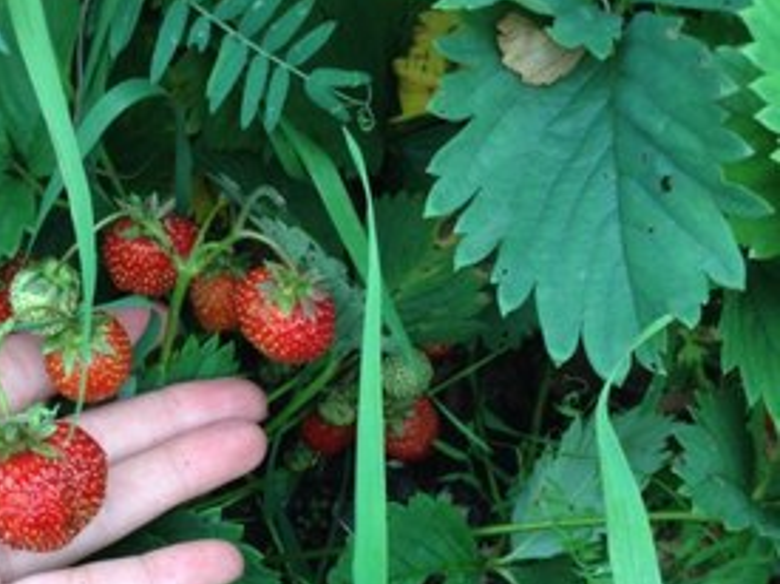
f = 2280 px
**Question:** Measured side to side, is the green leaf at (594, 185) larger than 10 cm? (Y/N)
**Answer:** N

